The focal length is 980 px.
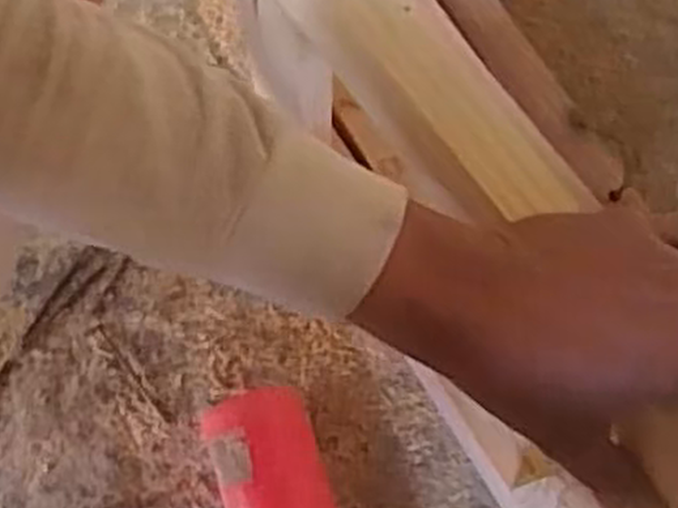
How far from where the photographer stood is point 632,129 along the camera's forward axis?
0.755 m

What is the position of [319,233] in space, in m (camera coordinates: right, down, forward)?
(-0.007, -0.008, 0.352)

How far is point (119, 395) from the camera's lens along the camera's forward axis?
696 mm

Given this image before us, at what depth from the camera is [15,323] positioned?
2.326 feet

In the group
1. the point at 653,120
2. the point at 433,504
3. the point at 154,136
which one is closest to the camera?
the point at 154,136

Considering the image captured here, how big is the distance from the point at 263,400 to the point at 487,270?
0.302 m

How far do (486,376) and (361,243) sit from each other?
68mm

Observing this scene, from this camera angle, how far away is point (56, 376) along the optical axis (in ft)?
2.296

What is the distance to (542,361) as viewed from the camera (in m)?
0.357

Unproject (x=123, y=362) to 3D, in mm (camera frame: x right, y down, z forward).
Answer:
(-155, 78, 702)

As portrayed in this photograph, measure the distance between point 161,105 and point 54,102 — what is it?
36 mm

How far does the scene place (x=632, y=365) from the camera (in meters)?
0.354

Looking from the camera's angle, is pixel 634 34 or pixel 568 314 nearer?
pixel 568 314

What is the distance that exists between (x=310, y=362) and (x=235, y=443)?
4.09 inches

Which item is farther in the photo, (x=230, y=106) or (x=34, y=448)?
(x=34, y=448)

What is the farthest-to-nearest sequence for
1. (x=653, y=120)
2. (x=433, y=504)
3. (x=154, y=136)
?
1. (x=653, y=120)
2. (x=433, y=504)
3. (x=154, y=136)

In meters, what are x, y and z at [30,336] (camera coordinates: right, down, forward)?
(-0.224, 0.060, 0.706)

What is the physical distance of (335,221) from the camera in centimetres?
35.3

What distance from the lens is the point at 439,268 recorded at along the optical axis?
1.203 ft

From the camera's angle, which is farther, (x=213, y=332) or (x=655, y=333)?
(x=213, y=332)

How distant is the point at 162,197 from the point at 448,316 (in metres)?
0.112

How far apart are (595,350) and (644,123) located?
444 mm

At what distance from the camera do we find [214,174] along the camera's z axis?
1.125 ft
